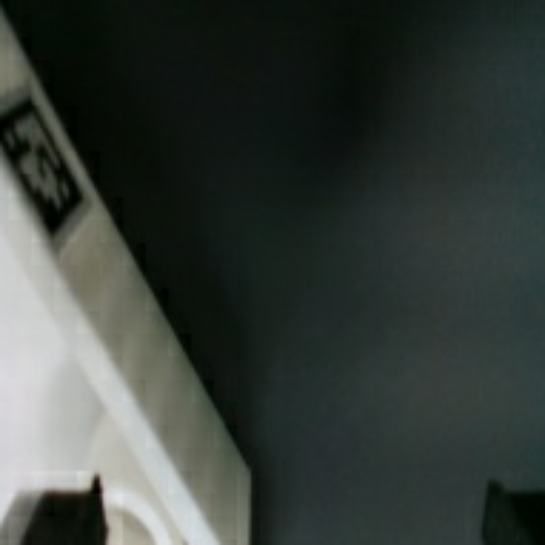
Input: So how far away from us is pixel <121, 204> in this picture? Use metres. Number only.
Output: 0.136
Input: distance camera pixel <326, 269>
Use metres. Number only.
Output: 0.142
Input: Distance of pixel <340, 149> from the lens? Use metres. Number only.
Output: 0.135
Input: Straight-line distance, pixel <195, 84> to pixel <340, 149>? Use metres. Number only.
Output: 0.044
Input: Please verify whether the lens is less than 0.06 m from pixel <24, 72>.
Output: nope
